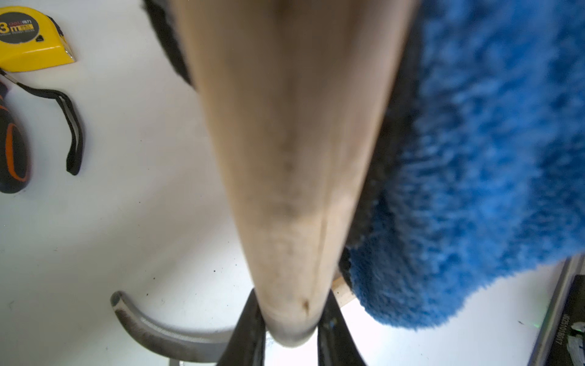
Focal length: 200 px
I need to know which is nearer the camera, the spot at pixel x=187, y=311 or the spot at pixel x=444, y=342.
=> spot at pixel x=187, y=311
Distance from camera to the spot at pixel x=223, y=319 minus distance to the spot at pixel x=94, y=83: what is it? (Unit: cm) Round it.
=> -4
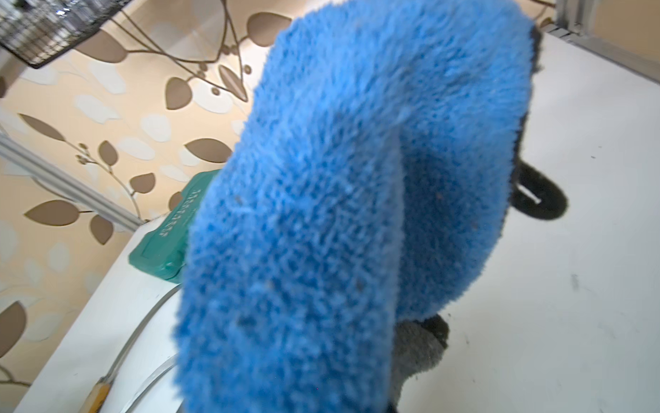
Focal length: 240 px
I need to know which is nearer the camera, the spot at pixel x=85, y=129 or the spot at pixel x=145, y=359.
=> spot at pixel x=145, y=359
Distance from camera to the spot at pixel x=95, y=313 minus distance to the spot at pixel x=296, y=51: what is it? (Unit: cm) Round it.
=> 53
